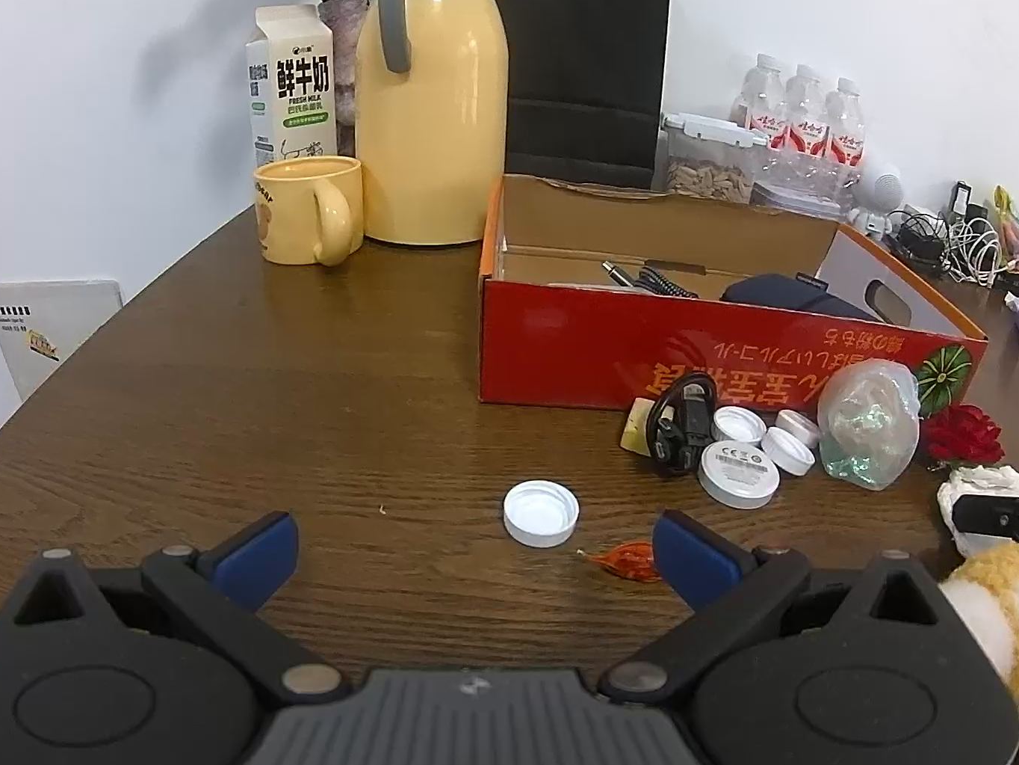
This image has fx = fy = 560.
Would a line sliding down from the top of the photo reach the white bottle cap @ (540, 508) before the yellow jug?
No
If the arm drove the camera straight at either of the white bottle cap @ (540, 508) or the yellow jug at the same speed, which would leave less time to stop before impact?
The white bottle cap
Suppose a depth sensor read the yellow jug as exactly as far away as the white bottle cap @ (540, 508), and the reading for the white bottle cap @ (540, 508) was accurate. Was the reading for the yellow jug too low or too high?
Too low
